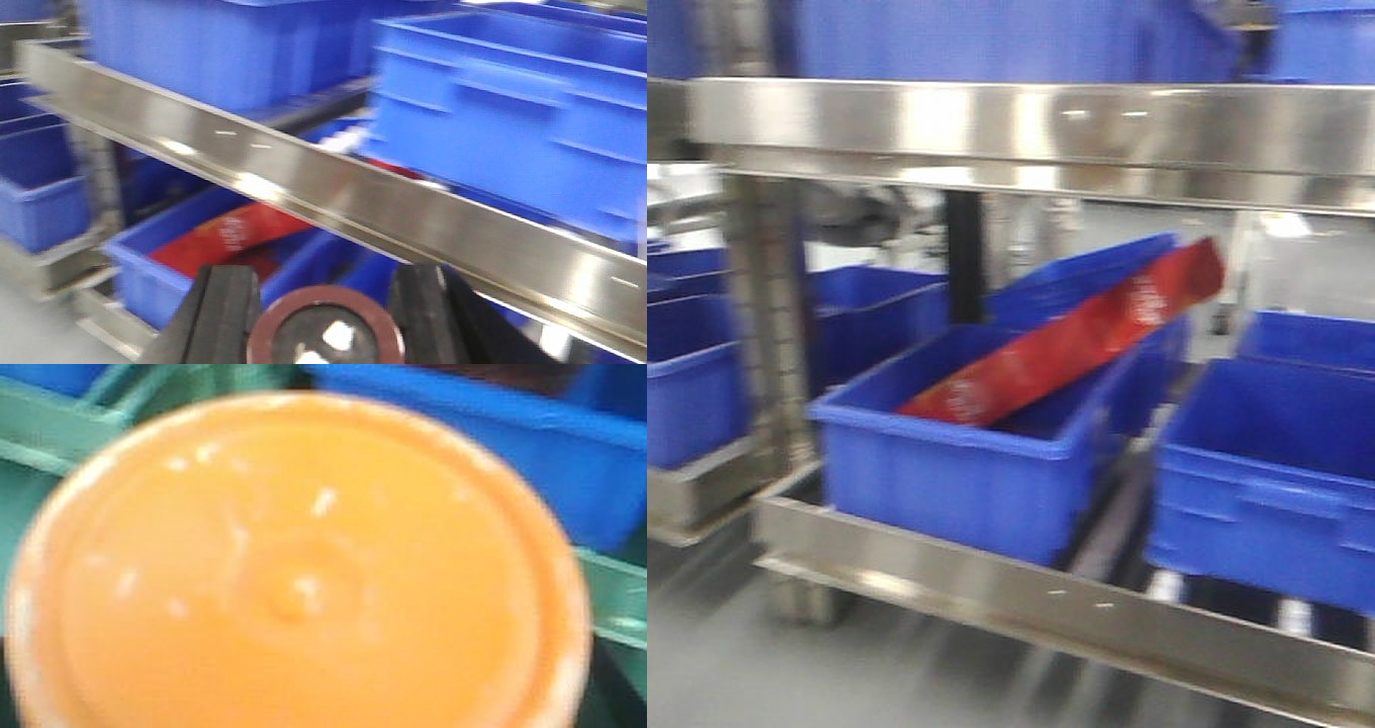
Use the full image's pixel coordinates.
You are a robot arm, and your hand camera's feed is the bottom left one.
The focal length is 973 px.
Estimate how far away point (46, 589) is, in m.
0.090
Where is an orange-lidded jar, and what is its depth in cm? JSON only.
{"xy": [298, 604], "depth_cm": 8.8}
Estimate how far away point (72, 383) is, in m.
1.179
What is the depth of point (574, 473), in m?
0.979
